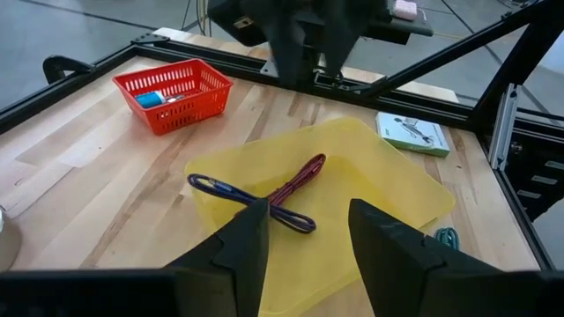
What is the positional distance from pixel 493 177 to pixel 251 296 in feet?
1.728

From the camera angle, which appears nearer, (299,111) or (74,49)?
(299,111)

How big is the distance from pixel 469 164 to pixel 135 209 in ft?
1.693

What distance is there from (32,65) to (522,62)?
2.919 m

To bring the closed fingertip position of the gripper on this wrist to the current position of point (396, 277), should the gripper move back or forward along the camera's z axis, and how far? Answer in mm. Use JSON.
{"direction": "back", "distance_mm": 39}

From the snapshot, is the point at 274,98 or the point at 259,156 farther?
the point at 274,98

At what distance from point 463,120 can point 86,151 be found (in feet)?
2.140

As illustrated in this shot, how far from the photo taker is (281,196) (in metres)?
0.362

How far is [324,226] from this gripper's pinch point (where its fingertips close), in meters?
0.250

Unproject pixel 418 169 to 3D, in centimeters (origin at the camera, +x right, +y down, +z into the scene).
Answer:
(16.8, 1.0, 35.8)

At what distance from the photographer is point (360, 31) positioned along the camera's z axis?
0.215 metres

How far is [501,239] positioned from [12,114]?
69.5cm

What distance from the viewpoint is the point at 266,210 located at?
0.096 m

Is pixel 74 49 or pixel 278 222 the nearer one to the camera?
pixel 278 222

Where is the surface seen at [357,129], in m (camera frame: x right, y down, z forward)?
(0.107, -0.047, 0.419)

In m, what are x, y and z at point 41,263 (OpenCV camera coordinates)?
(-0.234, 0.099, 0.272)

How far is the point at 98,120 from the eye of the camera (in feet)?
1.448

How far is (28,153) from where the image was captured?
1.221ft

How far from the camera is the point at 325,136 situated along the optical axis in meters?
0.439

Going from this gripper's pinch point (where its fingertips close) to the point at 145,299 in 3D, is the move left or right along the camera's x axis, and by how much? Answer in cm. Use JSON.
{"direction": "left", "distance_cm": 2.7}

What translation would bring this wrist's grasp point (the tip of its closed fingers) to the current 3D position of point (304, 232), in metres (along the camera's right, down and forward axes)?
(0.013, 0.064, 0.226)

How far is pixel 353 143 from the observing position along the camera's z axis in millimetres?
431

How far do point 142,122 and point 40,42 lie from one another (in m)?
2.892

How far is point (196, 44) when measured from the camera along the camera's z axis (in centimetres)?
68.5

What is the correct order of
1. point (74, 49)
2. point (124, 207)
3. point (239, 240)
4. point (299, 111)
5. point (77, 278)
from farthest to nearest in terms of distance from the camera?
point (74, 49), point (299, 111), point (124, 207), point (239, 240), point (77, 278)

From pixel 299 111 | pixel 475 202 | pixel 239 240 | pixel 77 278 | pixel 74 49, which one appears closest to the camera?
pixel 77 278

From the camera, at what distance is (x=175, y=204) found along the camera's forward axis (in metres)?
0.344
